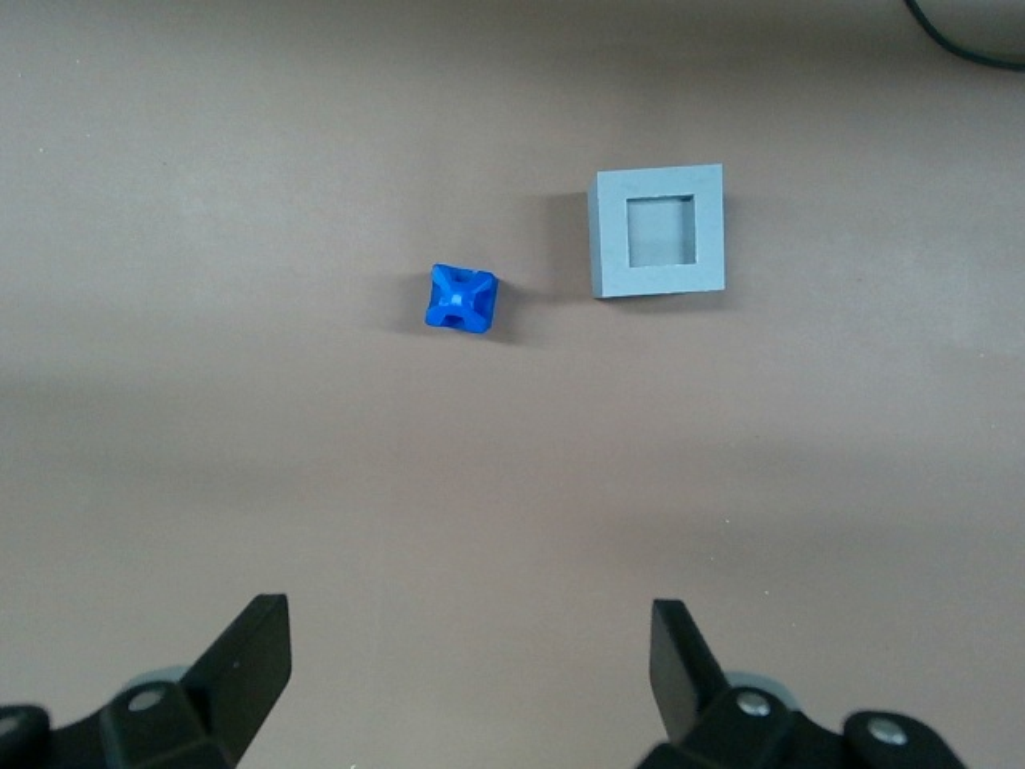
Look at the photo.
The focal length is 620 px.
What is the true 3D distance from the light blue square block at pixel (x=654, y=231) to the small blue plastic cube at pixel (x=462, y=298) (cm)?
approximately 15.2 centimeters
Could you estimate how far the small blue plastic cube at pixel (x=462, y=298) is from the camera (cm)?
approximately 44.5 centimeters
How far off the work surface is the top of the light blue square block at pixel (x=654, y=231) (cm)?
approximately 7.7 centimeters
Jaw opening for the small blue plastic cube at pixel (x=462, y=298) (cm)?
approximately 4.8 centimeters
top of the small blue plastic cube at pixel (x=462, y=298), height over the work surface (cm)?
approximately 8.9 centimeters
